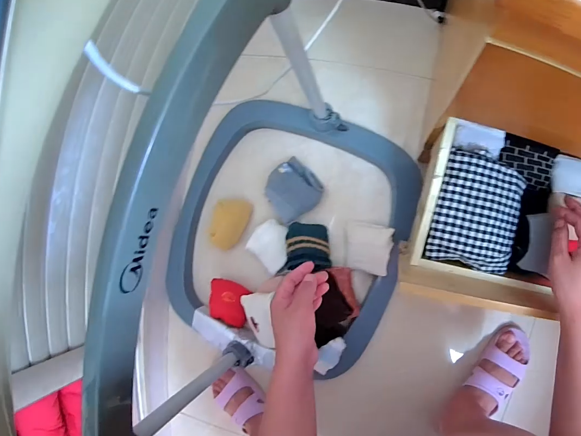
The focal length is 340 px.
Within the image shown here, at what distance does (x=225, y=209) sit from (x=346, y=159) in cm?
23.2

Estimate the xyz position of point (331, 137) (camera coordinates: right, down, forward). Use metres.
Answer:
(0.068, -0.139, 0.568)

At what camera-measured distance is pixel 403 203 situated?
1.755 ft

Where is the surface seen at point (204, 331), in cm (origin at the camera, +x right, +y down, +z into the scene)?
(-17.1, 20.8, 59.9)

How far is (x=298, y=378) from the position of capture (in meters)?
0.35

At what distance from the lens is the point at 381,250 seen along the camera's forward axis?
1.712ft

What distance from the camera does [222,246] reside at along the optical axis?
59.4 cm

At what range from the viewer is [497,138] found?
39.1 cm

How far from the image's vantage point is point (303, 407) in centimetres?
32.8

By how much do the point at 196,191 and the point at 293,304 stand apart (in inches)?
13.01

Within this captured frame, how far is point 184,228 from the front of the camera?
624mm

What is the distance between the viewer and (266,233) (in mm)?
583

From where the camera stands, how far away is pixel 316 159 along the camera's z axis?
61.0cm

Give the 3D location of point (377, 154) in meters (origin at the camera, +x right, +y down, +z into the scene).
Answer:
(0.144, -0.108, 0.546)
